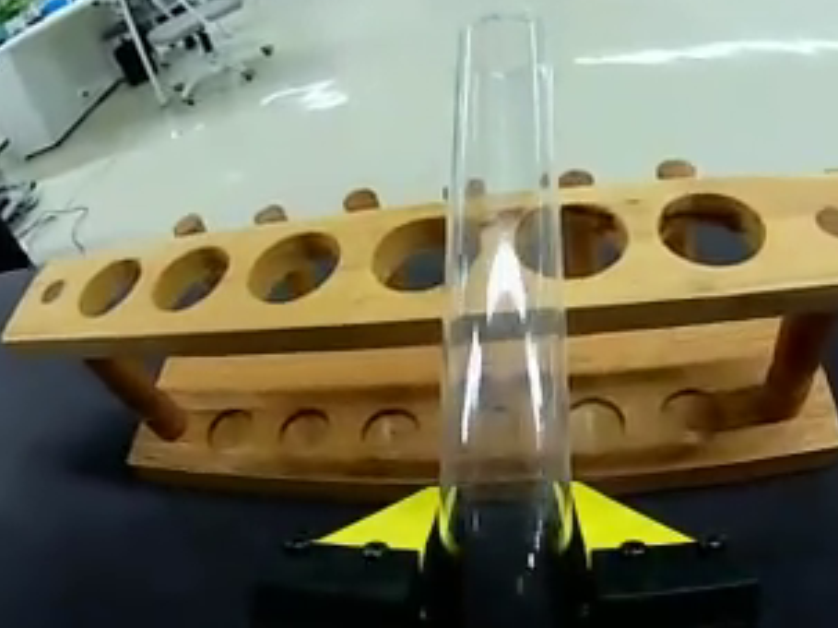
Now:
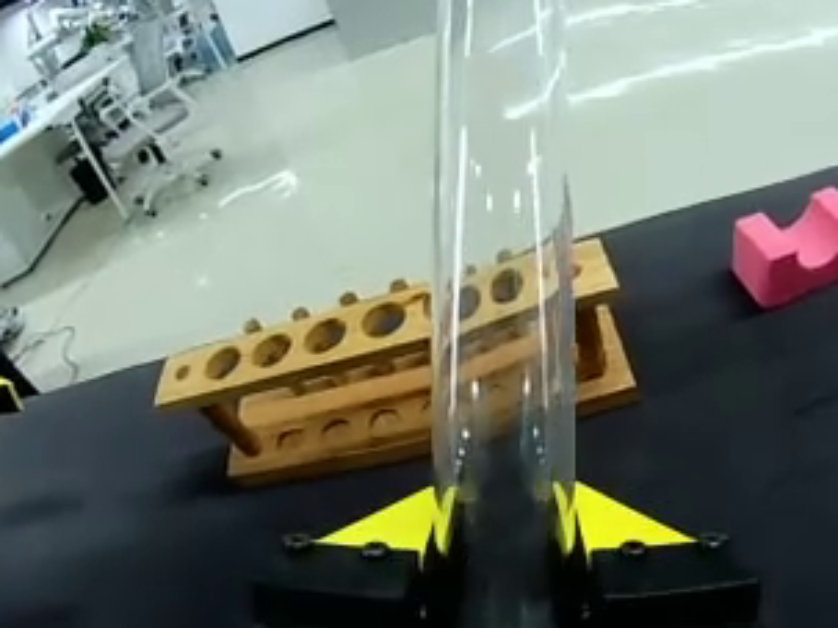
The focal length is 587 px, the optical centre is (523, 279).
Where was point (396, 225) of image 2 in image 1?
[442, 150]
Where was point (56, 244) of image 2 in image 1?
[88, 122]
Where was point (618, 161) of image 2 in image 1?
[688, 125]
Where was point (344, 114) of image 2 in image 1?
[405, 30]
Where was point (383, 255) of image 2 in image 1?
[422, 180]
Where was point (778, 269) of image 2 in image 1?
out of view
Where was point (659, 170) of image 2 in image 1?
[731, 142]
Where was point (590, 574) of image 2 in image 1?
on the gripper
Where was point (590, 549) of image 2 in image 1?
on the gripper
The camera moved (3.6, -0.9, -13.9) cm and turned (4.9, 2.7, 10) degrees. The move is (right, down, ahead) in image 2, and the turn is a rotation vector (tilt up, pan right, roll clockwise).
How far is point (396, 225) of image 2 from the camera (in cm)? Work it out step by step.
In image 1: (442, 150)
Lens distortion: small
Corrected for the turn = (442, 150) rotated by (-4.9, -2.7, -10) degrees = (398, 219)
Shift in y = 219 - 225 = -6 px, too small to triangulate
Depth by eye: about 197.1 cm
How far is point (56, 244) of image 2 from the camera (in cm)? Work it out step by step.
In image 1: (88, 122)
Lens distortion: too large to triangulate
Depth by eye: about 275.5 cm
